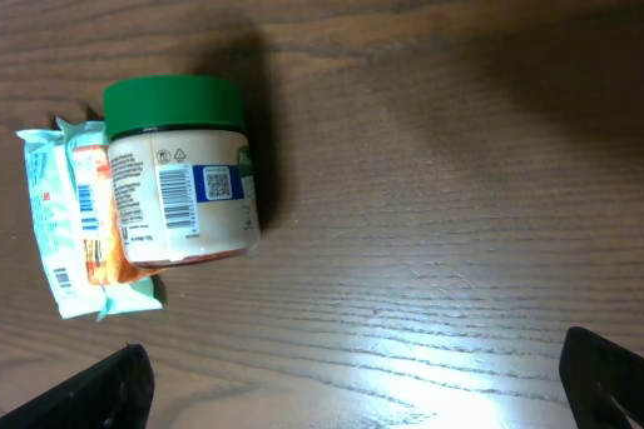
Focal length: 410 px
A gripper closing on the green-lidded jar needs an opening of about 2.5 inches.
